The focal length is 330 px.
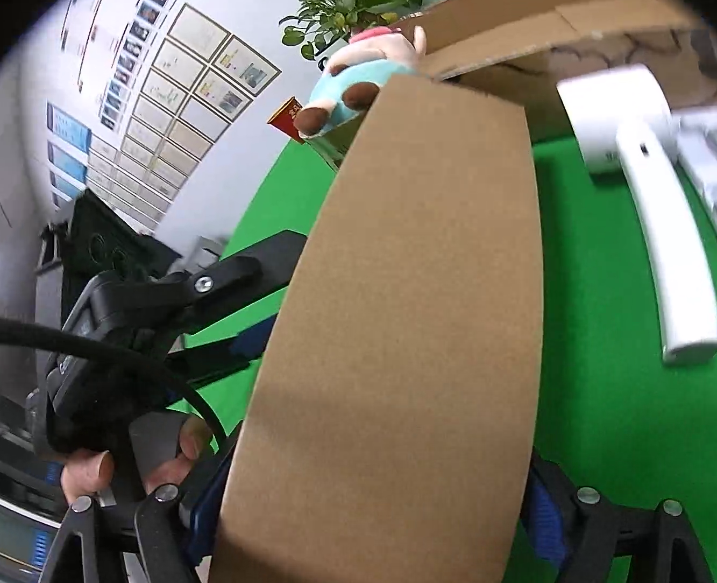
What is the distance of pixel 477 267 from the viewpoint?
10.0cm

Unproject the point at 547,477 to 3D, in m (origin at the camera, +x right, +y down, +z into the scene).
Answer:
(0.052, 0.050, 0.070)

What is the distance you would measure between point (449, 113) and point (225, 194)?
7.919 feet

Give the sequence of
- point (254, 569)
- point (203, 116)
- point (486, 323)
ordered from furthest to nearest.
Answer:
point (203, 116)
point (486, 323)
point (254, 569)

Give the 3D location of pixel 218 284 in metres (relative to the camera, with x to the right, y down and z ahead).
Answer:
(-0.051, -0.004, 0.112)

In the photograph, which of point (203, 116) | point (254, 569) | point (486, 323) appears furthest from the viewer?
point (203, 116)

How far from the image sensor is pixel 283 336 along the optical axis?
90 mm

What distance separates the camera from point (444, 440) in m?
0.08

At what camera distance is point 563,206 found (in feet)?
0.53

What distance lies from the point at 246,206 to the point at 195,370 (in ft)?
7.76

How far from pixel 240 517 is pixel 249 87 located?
1.77 meters

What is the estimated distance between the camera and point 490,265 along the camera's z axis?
0.10m

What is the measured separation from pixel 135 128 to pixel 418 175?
8.113 ft

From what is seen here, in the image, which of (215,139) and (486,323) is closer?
(486,323)

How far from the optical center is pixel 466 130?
13.5cm

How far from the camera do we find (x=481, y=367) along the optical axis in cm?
8.5

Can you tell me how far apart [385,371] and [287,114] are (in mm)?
603

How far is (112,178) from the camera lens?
2263 mm

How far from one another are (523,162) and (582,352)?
8.8 cm

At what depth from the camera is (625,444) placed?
8.7 cm

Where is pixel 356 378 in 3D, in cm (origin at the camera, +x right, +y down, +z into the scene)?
(-0.1, 2.3, 8.4)

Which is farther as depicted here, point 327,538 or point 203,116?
point 203,116

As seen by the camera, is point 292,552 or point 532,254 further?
point 532,254
